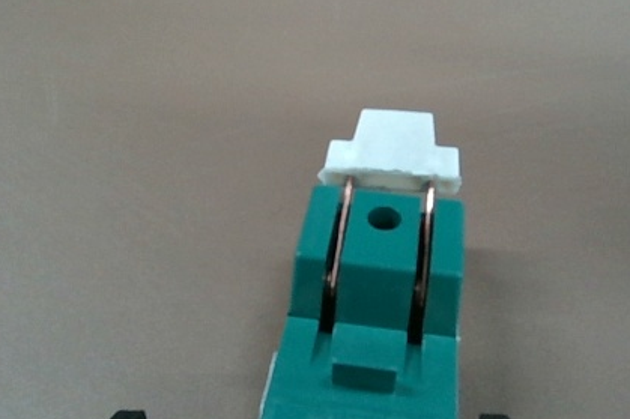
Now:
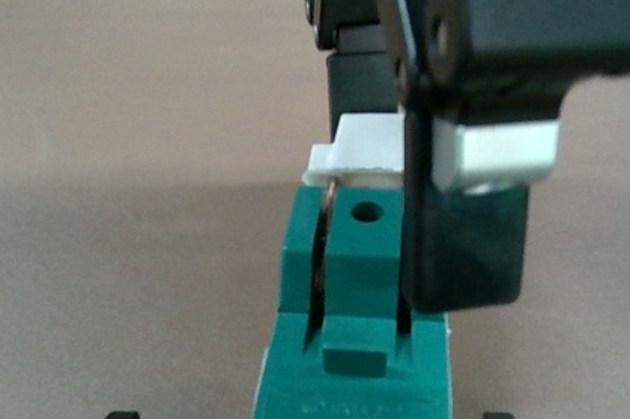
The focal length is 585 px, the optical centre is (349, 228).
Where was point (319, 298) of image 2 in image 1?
[331, 303]
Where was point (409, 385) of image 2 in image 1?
[417, 402]
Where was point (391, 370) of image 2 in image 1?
[399, 386]
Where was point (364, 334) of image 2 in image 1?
[374, 346]
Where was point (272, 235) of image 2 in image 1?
[284, 219]
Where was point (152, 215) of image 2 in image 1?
[163, 189]
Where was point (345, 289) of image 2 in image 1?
[357, 298]
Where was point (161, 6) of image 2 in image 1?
out of view
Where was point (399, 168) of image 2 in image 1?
[418, 172]
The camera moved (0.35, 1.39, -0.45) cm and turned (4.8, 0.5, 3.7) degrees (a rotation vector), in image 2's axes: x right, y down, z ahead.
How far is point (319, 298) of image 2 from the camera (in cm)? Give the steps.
Same point in image 1: (331, 303)
Lens distortion: small
With the camera's turn undone = (331, 303) rotated by (-4.8, -0.5, -3.7) degrees = (332, 355)
Shift in y = 355 - 298 = 57 px
Pixels from centre = 355 - 228 = 127 px
Depth = (focal length * move down - pixels from centre * move ahead) / shift = (585 * 1.39 - 127 * (-0.45)) / 57 = (813.15 - (-57.15)) / 57 = 870.3 / 57 = 15.3 cm
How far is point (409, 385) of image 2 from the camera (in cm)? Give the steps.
Same point in image 1: (417, 402)
Lens distortion: small
With the camera's turn undone = (417, 402) rotated by (-4.8, -0.5, -3.7) degrees = (427, 452)
Shift in y = 452 - 385 = 67 px
Pixels from centre = 452 - 228 = 224 px
Depth = (focal length * move down - pixels from centre * move ahead) / shift = (585 * 1.39 - 224 * (-0.45)) / 67 = (813.15 - (-100.8)) / 67 = 913.95 / 67 = 13.6 cm
